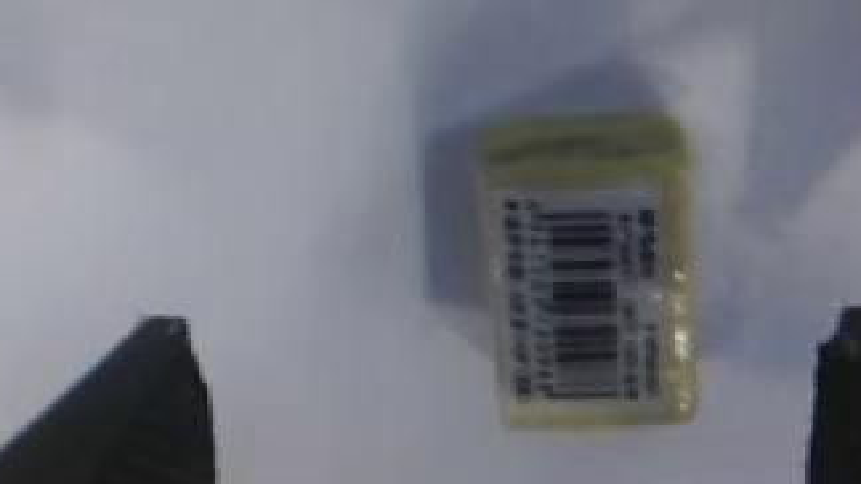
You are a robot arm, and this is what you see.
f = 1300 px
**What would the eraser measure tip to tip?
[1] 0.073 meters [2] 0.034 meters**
[2] 0.034 meters

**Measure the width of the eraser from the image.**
0.022 meters.

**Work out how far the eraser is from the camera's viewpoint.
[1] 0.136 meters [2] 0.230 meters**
[1] 0.136 meters

